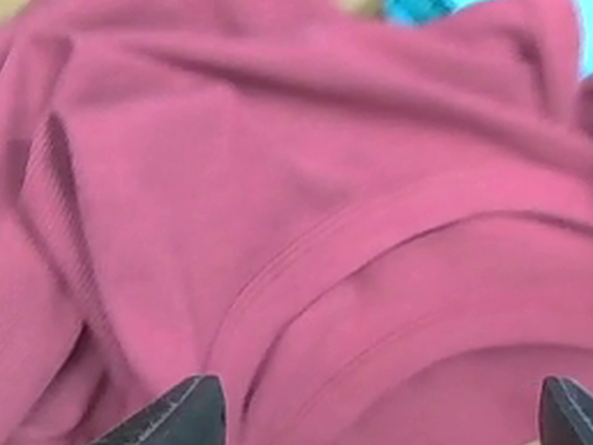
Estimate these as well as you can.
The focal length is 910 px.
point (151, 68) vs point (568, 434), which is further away point (151, 68)
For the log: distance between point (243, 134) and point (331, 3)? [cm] 7.5
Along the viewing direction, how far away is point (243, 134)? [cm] 28.9
